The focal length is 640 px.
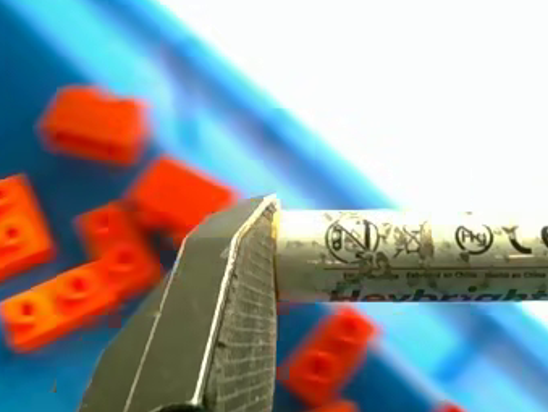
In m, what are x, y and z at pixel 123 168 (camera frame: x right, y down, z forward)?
(-0.051, -0.013, 0.228)

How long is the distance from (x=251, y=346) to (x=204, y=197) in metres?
0.134

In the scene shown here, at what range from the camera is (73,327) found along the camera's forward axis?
202 millimetres

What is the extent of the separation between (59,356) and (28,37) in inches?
5.08

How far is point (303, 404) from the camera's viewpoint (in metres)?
0.183

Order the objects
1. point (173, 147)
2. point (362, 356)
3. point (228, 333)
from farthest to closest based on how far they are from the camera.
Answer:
point (173, 147), point (362, 356), point (228, 333)

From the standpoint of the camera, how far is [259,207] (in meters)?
0.094

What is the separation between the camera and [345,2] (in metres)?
0.286

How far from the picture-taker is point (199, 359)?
2.55 inches

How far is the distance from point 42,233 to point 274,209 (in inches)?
5.39

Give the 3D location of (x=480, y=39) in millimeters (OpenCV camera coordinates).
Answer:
(93, -75, 277)

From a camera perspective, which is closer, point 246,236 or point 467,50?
point 246,236

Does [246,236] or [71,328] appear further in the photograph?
[71,328]

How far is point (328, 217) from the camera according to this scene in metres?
0.097

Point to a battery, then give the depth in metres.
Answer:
(424, 257), 0.092 metres

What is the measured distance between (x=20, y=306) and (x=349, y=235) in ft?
0.459

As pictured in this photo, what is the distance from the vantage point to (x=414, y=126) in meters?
0.251

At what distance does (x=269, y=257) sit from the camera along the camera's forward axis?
0.095m
